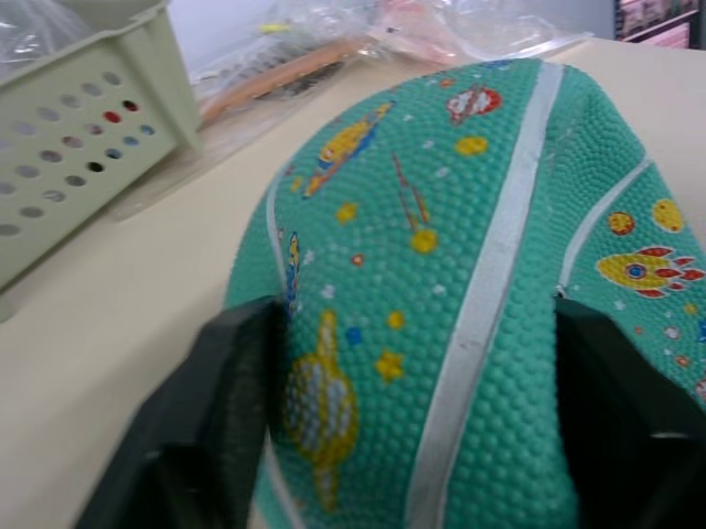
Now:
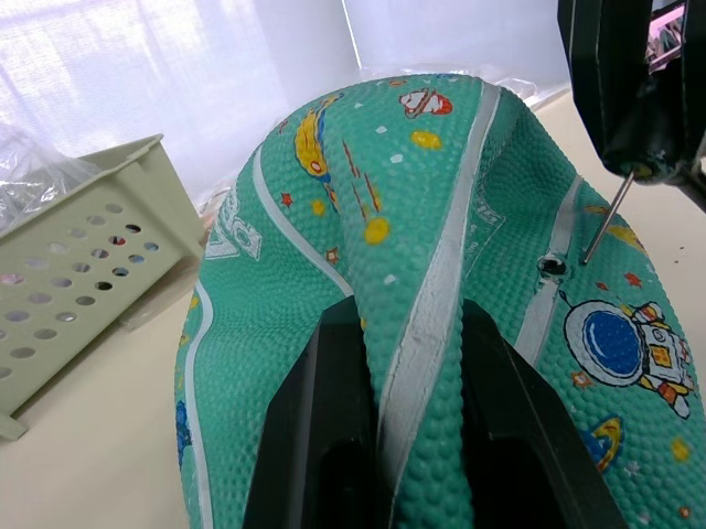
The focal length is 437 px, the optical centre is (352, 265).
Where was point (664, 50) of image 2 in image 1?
out of view
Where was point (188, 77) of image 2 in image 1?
out of view
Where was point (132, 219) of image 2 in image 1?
[131, 95]
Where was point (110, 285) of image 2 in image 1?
[102, 168]
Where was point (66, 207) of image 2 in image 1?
[60, 68]
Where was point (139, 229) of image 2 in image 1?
[137, 108]
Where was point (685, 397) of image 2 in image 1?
out of view
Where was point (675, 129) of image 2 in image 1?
out of view
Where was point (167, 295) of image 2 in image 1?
[159, 186]
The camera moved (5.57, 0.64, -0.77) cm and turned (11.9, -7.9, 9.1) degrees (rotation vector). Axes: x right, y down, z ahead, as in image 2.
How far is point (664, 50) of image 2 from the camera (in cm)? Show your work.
In image 1: out of view, so can't triangulate
Depth ≈ 9.5 cm
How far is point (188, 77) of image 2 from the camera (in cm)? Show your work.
In image 1: out of view, so can't triangulate
Depth ≈ 68.1 cm
